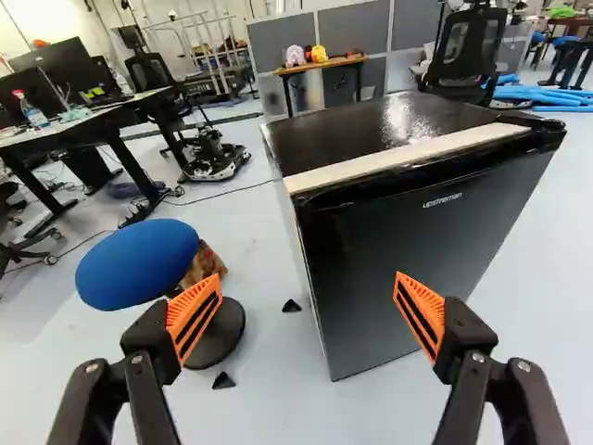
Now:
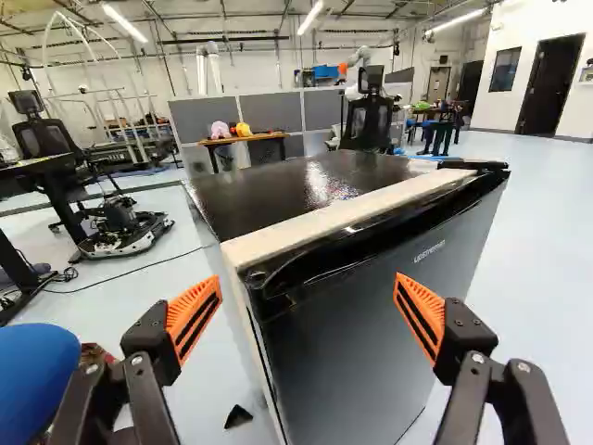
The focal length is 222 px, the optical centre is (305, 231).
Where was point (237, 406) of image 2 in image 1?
[291, 300]
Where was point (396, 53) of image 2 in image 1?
out of view
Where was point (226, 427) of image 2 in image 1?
[283, 311]
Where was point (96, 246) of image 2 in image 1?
[195, 171]
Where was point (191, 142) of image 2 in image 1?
[266, 71]
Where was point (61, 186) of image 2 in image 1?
[166, 117]
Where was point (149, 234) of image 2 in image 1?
[232, 164]
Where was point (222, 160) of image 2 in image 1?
[295, 91]
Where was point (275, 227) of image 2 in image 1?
[319, 170]
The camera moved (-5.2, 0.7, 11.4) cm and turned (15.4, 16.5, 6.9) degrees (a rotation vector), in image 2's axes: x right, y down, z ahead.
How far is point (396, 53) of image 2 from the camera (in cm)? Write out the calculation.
Match in image 1: out of view, so can't triangulate
Estimated depth ≈ 613.6 cm
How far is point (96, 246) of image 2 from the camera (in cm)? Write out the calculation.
Match in image 1: (195, 171)
Lens distortion: small
With the camera's turn undone = (195, 171) rotated by (-15.4, -16.5, -6.9) degrees = (100, 246)
Shift in x = 100 − 96 = 4 px, too small to triangulate
Estimated depth ≈ 167.9 cm
